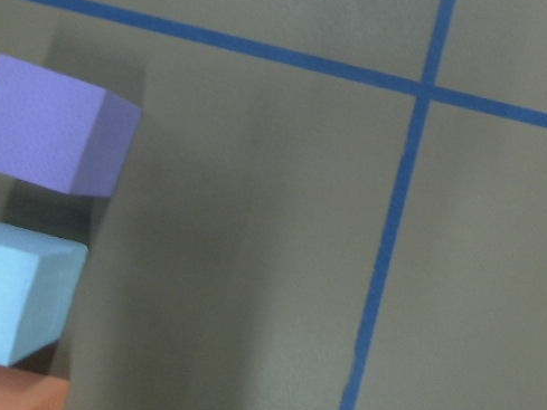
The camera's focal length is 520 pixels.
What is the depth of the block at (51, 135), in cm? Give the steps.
True span ≈ 6.0 cm
Opposite edges: (35, 183), (71, 77)
Apparent span = √((71 - 35)² + (183 - 77)²) = 112 px
Depth = focal length · true span / apparent span = 520 · 6.0 / 112 = 27.9 cm
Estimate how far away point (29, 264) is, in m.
0.27
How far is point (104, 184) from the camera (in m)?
0.32
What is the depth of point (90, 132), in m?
0.28
